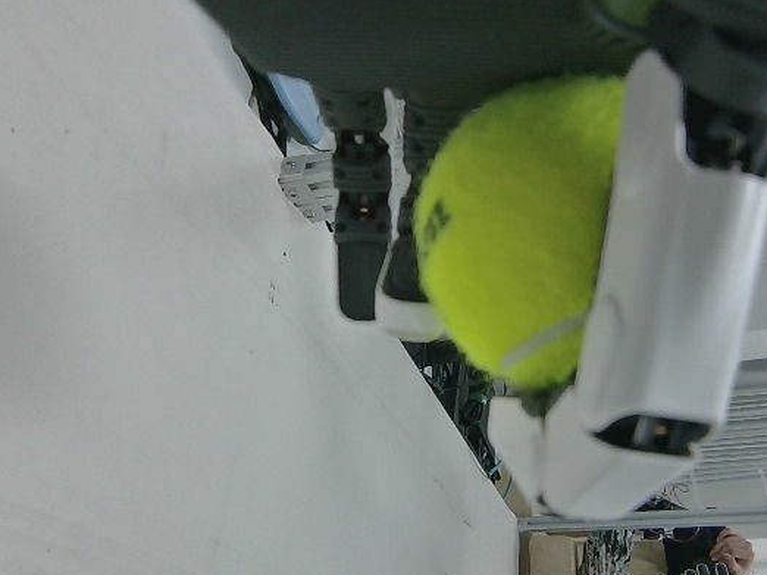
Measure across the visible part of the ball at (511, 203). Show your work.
Real size ≈ 4.9 cm
Edge pixels: (487, 373), (529, 86)
Apparent size = √((529 − 487)² + (373 − 86)²) = 290 px
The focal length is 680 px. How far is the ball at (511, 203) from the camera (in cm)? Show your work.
Depth = focal length × real size ÷ apparent size = 680 × 4.9 ÷ 290 = 11.5 cm
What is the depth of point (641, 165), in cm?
9.0
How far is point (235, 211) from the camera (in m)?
0.544
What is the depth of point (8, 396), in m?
0.327
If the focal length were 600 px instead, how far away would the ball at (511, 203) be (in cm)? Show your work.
Depth = focal length × real size ÷ apparent size = 600 × 4.9 ÷ 290 = 10.1 cm
